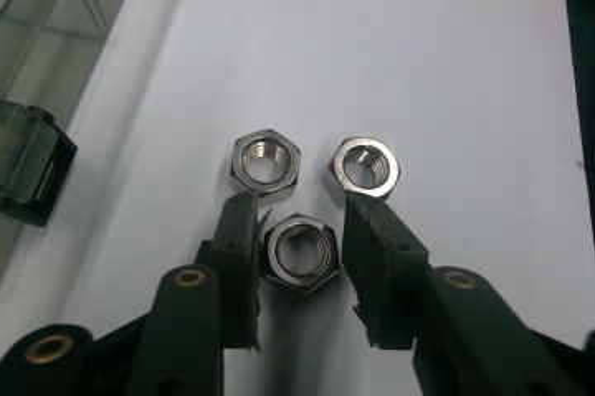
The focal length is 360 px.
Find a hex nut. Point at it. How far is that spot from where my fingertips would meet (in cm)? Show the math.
Where the fingertips would meet: pixel (301, 222), depth: about 11.4 cm
Hex nut: pixel (364, 152), depth: about 11.3 cm
Forward = object depth - fingertip depth = 11.3 - 11.4 = -0.1 cm
Right of the fingertips: about 2.0 cm
Down from the fingertips: about -2.2 cm
Distance = sqrt(forward^2 + right^2 + down^2) = sqrt((-0.1)^2 + 2.0^2 + (-2.2)^2) = 3.0 cm
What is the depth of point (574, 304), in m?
0.116
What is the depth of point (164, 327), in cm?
5.3
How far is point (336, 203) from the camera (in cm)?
11.9
